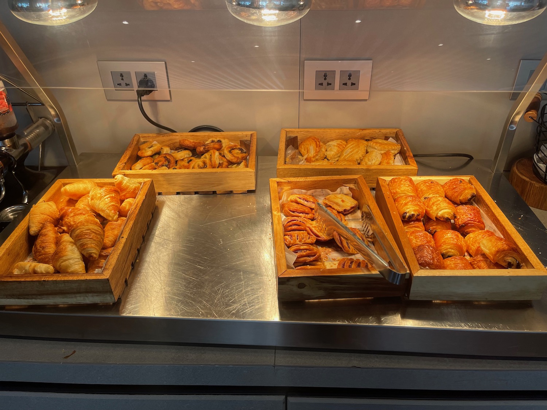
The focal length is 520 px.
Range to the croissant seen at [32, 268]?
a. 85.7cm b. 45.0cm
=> a
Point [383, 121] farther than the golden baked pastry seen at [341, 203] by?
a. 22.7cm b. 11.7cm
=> a
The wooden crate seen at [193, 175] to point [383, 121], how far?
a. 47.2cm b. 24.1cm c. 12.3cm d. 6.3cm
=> a
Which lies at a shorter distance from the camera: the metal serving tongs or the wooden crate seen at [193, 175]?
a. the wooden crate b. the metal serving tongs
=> b
